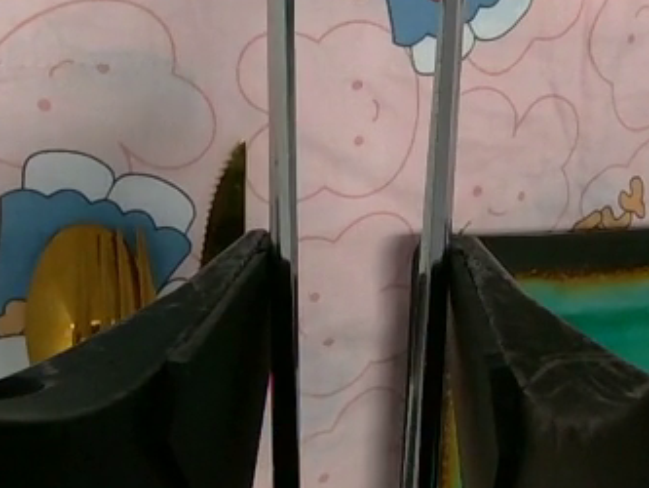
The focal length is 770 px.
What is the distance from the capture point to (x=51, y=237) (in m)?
0.261

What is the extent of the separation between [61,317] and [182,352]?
179 millimetres

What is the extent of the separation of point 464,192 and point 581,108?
6.4cm

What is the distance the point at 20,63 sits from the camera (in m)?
0.245

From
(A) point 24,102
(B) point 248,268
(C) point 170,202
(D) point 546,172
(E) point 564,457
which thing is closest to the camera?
(E) point 564,457

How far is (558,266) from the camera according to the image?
305mm

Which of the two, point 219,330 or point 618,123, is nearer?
point 219,330

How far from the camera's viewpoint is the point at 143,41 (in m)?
0.254

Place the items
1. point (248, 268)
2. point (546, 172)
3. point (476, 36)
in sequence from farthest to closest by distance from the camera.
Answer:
1. point (546, 172)
2. point (476, 36)
3. point (248, 268)

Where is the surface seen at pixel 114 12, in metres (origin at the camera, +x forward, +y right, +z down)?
(0.249, -0.068, -0.075)

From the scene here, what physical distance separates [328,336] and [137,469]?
230 mm

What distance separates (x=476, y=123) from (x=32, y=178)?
16.4 centimetres

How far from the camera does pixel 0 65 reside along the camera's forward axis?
0.243 meters

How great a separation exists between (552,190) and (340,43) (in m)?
0.113

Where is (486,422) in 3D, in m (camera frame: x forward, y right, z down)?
(0.083, 0.017, 0.019)

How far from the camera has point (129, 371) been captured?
85 mm

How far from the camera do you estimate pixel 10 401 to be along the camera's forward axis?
0.074 metres

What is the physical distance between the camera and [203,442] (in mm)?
96

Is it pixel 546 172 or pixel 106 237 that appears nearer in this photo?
pixel 106 237

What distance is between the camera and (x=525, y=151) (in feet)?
1.016

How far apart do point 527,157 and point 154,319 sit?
23.8 centimetres

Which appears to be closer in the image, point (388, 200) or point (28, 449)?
point (28, 449)

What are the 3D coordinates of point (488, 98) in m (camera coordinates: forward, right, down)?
(0.299, 0.066, -0.058)
